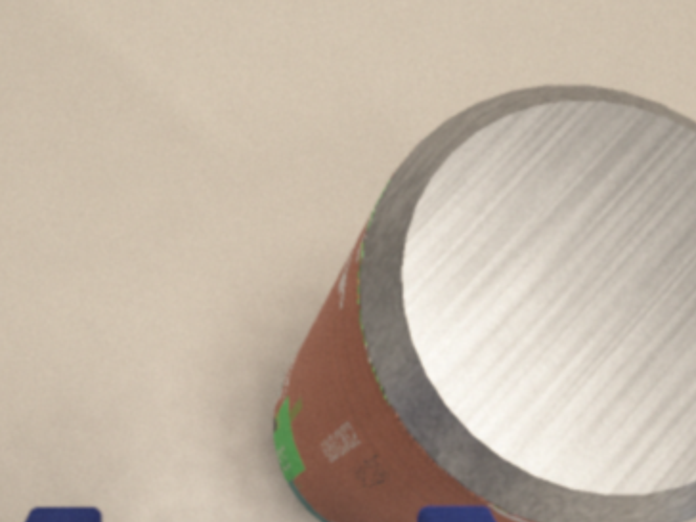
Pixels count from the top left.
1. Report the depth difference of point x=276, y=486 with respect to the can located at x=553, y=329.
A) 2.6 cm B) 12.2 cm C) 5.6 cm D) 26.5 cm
B)
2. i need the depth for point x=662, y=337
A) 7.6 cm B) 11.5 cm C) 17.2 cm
B)
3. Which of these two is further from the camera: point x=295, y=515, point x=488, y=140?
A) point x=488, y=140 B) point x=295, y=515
B)
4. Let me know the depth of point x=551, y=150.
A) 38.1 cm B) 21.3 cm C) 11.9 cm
C)
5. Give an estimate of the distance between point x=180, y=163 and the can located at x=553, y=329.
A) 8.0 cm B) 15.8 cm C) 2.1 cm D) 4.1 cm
B)
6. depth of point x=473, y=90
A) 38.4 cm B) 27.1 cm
B)
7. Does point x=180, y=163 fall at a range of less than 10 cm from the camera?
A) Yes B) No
B)
